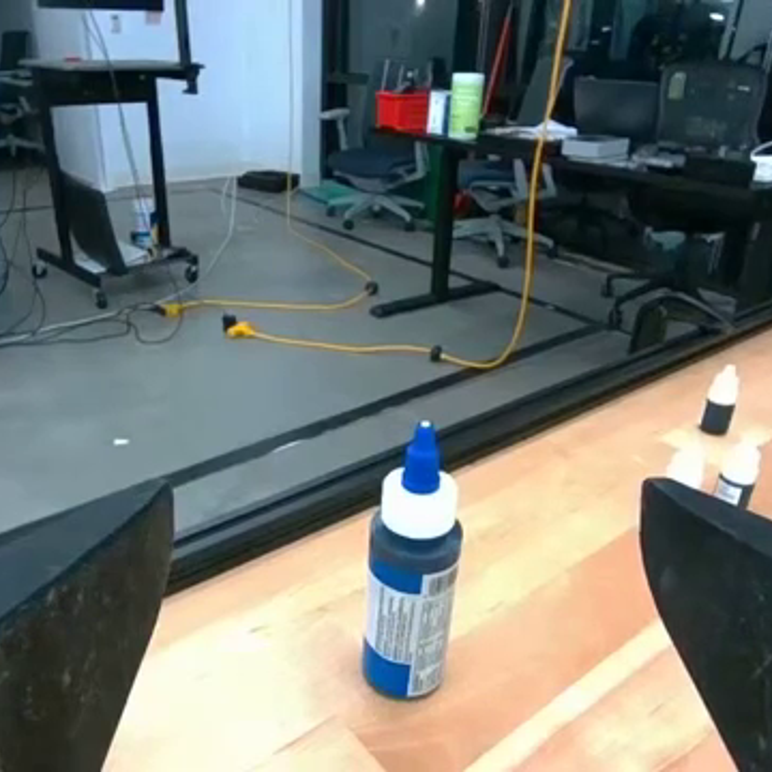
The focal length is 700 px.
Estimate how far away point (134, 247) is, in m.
2.953
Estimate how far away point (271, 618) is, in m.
0.318
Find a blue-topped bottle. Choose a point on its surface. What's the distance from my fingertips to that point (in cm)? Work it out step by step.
Where the fingertips would meet: at (411, 515), depth ≈ 11.0 cm
Blue-topped bottle: at (410, 601), depth ≈ 25.4 cm
Forward = object depth − fingertip depth = 25.4 − 11.0 = 14.4 cm
Right of the fingertips ≈ 1.3 cm
Down from the fingertips ≈ 5.7 cm
Straight-line distance = √(forward² + right² + down²) = √(14.4² + 1.3² + 5.7²) = 15.5 cm
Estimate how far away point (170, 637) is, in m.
0.306
